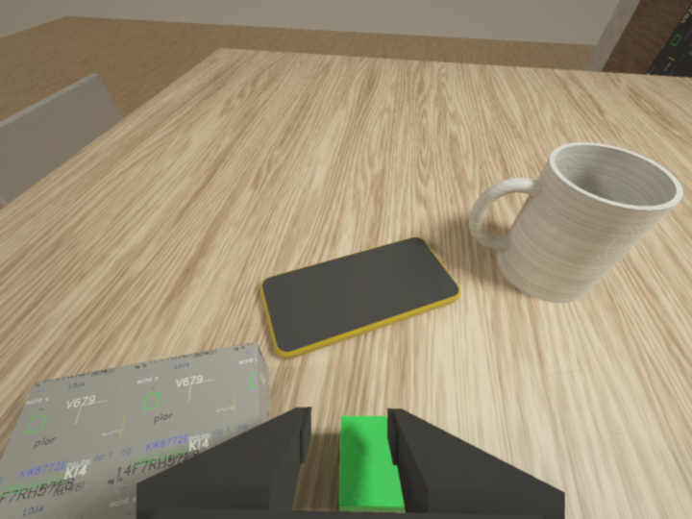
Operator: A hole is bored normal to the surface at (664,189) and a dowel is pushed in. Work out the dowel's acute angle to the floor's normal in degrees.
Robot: 90
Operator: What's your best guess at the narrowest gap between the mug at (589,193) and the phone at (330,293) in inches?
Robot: 1.2
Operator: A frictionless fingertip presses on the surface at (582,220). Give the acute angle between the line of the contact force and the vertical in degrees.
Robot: 90
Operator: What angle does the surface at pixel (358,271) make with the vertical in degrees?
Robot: 90
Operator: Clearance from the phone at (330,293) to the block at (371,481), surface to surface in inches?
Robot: 2.1
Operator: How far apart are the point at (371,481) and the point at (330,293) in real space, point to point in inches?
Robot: 4.8
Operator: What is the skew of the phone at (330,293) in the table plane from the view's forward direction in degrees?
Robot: 69
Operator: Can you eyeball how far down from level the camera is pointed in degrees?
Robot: 49
